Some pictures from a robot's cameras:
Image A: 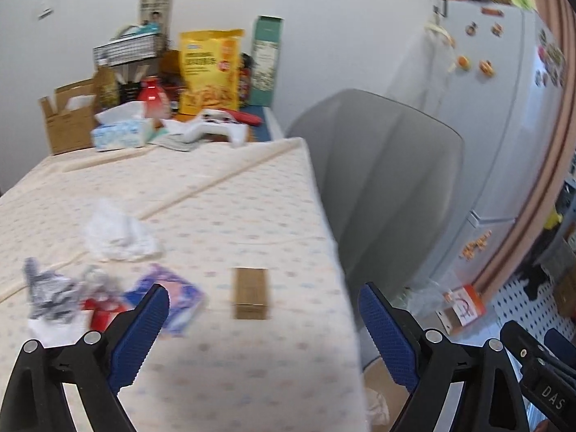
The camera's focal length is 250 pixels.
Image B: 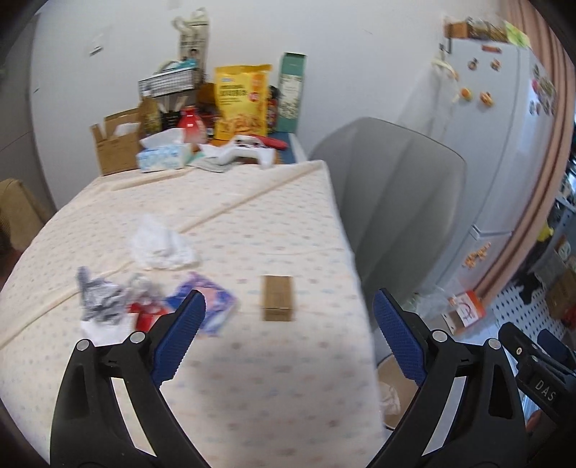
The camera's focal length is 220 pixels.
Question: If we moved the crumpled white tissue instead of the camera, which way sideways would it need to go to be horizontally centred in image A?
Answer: right

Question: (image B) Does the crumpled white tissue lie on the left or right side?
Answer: left

